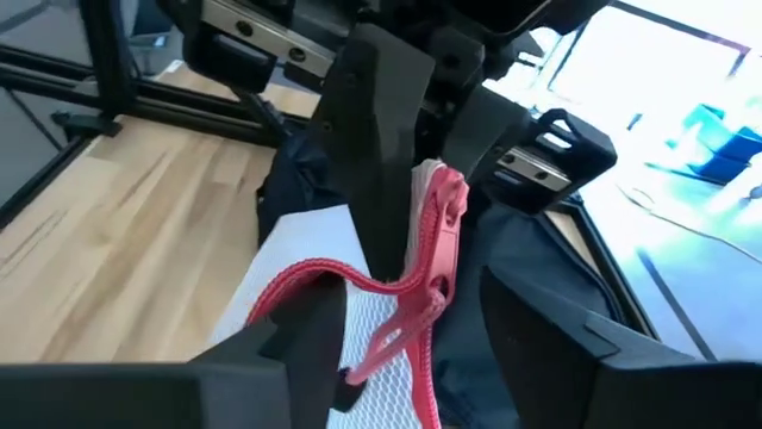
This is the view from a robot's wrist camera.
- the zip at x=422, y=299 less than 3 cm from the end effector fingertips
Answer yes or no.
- yes
